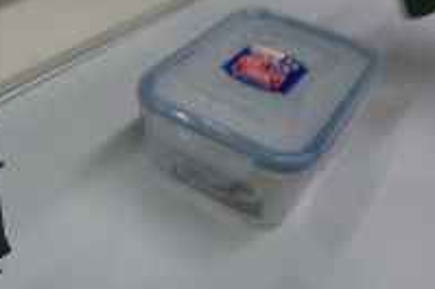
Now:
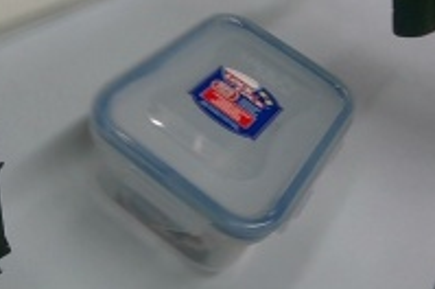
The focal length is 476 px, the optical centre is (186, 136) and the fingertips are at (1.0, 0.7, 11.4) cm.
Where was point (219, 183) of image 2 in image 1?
[258, 129]
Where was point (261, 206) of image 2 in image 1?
[300, 142]
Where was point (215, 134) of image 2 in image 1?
[249, 95]
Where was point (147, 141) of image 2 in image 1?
[189, 106]
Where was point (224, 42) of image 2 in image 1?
[248, 28]
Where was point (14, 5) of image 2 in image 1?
[64, 41]
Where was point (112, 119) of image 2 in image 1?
[156, 95]
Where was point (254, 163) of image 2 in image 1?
[289, 112]
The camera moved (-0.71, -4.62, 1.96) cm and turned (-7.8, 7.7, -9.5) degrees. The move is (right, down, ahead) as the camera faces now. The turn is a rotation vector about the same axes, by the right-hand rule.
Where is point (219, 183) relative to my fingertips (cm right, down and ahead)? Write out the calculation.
In image 1: (258, 129)
Lens distortion: small
With the camera's turn undone = (258, 129) rotated by (7.8, -7.7, 9.5) degrees = (200, 71)
Disparity in y = 71 - 183 = -112 px
Pixels from centre = 71 - 136 = -65 px
Depth = (focal length · move down - pixels from centre · move ahead) / disparity = (476 · (-4.62) - (-65) · 1.96) / (-112) = (-2199.12 - (-127.4)) / (-112) = -2071.72 / (-112) = 18.5 cm
Right of the camera = (x - centre x) · depth / focal length = (219 - 186) · 18.5 / 476 = 1.3 cm
Down from the camera = (y - centre y) · depth / focal length = (183 - 136) · 18.5 / 476 = 1.8 cm
Offset = (right, down, depth) - fingertips = (1.3, 1.8, 18.5) - (1.0, 0.7, 11.4) = (0.3, 1.1, 7.1) cm
Is that point where the fingertips would close? no
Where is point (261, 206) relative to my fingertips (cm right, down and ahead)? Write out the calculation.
In image 1: (300, 142)
Lens distortion: small
With the camera's turn undone = (300, 142) rotated by (7.8, -7.7, 9.5) degrees = (238, 91)
Disparity in y = 91 - 206 = -115 px
Pixels from centre = 91 - 136 = -45 px
Depth = (focal length · move down - pixels from centre · move ahead) / disparity = (476 · (-4.62) - (-45) · 1.96) / (-115) = (-2199.12 - (-88.2)) / (-115) = -2110.92 / (-115) = 18.4 cm
Right of the camera = (x - centre x) · depth / focal length = (261 - 186) · 18.4 / 476 = 2.9 cm
Down from the camera = (y - centre y) · depth / focal length = (206 - 136) · 18.4 / 476 = 2.7 cm
Offset = (right, down, depth) - fingertips = (2.9, 2.7, 18.4) - (1.0, 0.7, 11.4) = (1.9, 2.0, 7.0) cm
Is that point where the fingertips would close? no
